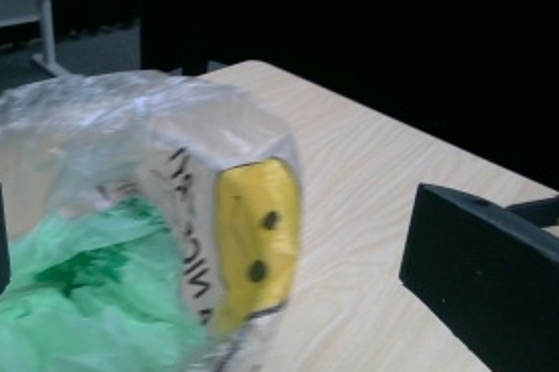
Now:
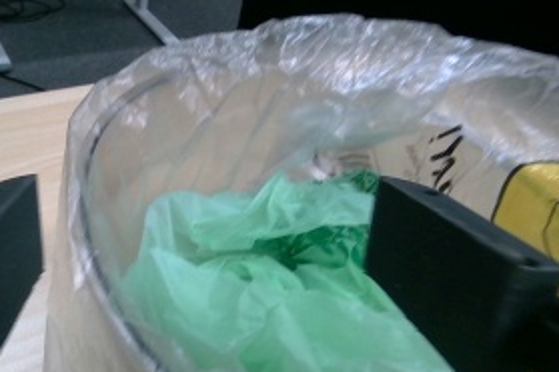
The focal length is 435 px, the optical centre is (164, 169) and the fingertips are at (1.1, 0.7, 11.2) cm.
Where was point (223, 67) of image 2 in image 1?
out of view
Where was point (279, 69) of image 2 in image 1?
[12, 129]
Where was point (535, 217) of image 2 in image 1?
[230, 211]
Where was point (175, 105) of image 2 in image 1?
out of view
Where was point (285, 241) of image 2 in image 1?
[61, 270]
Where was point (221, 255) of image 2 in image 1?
[13, 293]
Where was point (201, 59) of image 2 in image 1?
out of view
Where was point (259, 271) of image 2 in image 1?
[34, 301]
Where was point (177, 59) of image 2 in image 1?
out of view
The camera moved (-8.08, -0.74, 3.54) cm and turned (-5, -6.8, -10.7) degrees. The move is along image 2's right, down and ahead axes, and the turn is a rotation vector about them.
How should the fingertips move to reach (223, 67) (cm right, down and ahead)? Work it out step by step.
Match in image 1: out of view, so can't triangulate
Estimated depth ≈ 16.3 cm
Right of the camera = (x − centre x) × depth ÷ focal length = (223 − 164) × 16.3 ÷ 435 = 2.2 cm
Down from the camera = (y − centre y) × depth ÷ focal length = (67 − 169) × 16.3 ÷ 435 = -3.8 cm
Offset = (right, down, depth) − fingertips = (2.2, -3.8, 16.3) − (1.1, 0.7, 11.2) = (1.1, -4.5, 5.1) cm
Would the fingertips close on that exact spot? no
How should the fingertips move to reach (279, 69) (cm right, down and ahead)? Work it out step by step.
Match in image 1: (12, 129)
Lens distortion: small
Without the rotation = (12, 129) rotated by (5, 6.8, 10.7) degrees = (79, 70)
Shift in x = 79 − 279 = -200 px
Pixels from centre = 79 − 164 = -85 px
Depth = (focal length × move right − pixels from centre × move ahead) ÷ shift = (435 × (-8.08) − (-85) × 3.54) ÷ (-200) = (-3514.8 − (-300.9)) ÷ (-200) = -3213.9 ÷ (-200) = 16.1 cm
Right of the camera = (x − centre x) × depth ÷ focal length = (279 − 164) × 16.1 ÷ 435 = 4.3 cm
Down from the camera = (y − centre y) × depth ÷ focal length = (69 − 169) × 16.1 ÷ 435 = -3.7 cm
Offset = (right, down, depth) − fingertips = (4.3, -3.7, 16.1) − (1.1, 0.7, 11.2) = (3.2, -4.4, 4.9) cm
Would the fingertips close on that exact spot? no
